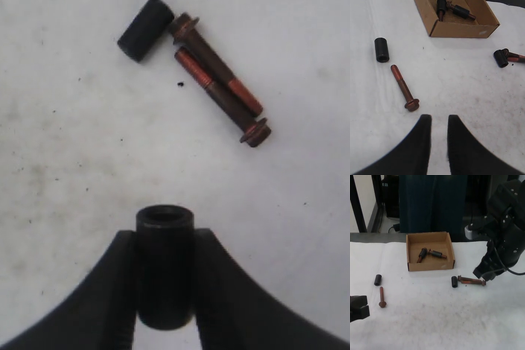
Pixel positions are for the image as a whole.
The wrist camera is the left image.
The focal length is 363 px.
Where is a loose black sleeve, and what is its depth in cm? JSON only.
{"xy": [144, 29], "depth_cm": 20.9}
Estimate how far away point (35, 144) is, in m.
0.230
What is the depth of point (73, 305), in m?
0.075
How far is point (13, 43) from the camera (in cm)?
22.4
